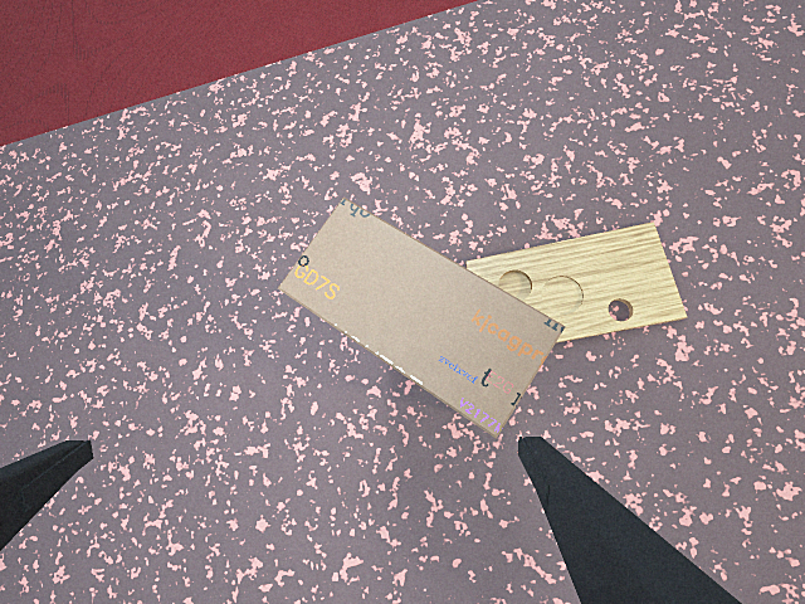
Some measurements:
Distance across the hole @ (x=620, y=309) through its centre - 20 millimeters
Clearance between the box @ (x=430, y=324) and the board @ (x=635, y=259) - 4 millimeters
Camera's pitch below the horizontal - 74°
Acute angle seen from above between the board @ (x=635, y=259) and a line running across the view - 10°
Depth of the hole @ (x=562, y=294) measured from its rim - 3 millimeters
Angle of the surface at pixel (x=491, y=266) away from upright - 90°
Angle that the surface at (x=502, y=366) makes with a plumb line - 90°
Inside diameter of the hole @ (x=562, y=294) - 35 millimeters
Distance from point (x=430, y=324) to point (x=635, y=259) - 296 millimeters
